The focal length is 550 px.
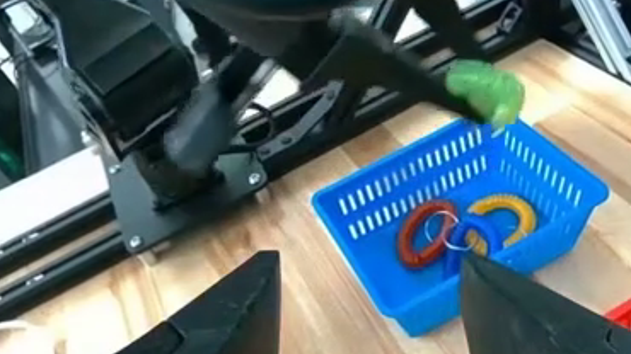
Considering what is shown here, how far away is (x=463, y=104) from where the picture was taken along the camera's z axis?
221mm

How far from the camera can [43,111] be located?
2170 millimetres

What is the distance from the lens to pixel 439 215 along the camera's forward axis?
1.323 ft

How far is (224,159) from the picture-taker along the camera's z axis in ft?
1.601

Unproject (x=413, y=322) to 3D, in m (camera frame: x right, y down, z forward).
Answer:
(0.058, 0.086, 0.324)

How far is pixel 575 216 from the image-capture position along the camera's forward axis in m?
0.318

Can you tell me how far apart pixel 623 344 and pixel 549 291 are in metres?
0.018

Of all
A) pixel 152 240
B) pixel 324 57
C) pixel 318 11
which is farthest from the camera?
pixel 152 240

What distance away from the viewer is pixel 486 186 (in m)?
0.414

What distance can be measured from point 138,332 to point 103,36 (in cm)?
21.3

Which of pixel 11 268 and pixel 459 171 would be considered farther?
pixel 11 268

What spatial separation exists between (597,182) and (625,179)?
0.085m

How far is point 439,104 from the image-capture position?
224mm

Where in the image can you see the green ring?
(481, 94)

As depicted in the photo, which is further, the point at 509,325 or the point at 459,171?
the point at 459,171

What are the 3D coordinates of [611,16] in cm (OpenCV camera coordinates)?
(25.0, -13.6, 46.0)

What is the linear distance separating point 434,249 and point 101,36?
263 millimetres

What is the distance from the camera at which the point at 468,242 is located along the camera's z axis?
37.7 cm
